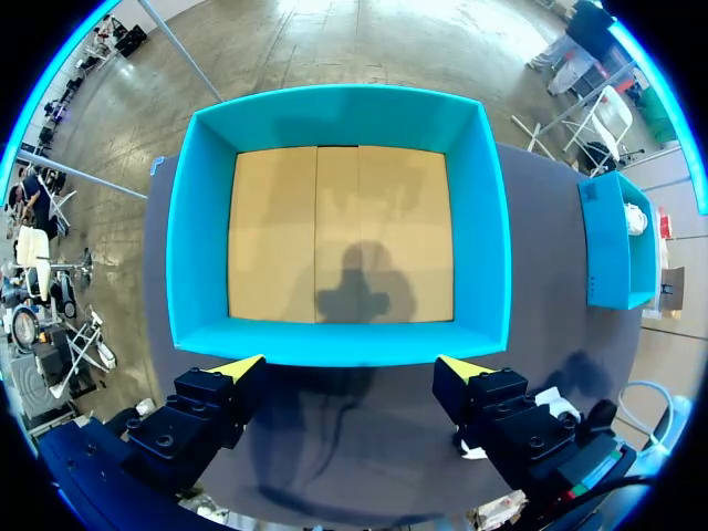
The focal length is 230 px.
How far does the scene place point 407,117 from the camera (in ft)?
0.843

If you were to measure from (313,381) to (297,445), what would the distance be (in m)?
0.157

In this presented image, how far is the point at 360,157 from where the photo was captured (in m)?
0.339

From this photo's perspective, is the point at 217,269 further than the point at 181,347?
Yes

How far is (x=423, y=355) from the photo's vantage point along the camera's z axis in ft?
0.679

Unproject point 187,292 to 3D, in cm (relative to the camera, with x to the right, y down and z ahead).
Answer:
(-20.0, 2.6, 23.4)

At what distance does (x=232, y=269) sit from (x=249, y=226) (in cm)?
7.3

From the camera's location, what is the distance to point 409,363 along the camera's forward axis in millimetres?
205

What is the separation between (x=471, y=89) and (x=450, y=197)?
5.282 feet

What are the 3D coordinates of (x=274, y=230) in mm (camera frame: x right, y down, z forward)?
(-117, -61, 338)

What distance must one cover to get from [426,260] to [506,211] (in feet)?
0.500

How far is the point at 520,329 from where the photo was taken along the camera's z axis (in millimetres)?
346

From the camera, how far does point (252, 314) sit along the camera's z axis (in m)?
0.339

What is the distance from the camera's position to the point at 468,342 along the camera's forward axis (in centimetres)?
23.0

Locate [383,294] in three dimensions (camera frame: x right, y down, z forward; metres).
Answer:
(0.046, 0.035, 0.340)

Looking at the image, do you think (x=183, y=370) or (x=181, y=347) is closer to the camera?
(x=181, y=347)

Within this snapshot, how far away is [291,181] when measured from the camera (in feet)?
1.109

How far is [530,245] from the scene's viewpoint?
34.6cm

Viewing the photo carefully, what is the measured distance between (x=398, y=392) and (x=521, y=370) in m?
0.262

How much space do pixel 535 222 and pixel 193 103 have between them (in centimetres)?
215.9

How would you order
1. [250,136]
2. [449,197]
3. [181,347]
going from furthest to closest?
1. [449,197]
2. [250,136]
3. [181,347]

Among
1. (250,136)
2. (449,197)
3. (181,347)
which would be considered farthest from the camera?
(449,197)

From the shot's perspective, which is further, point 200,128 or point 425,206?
point 425,206
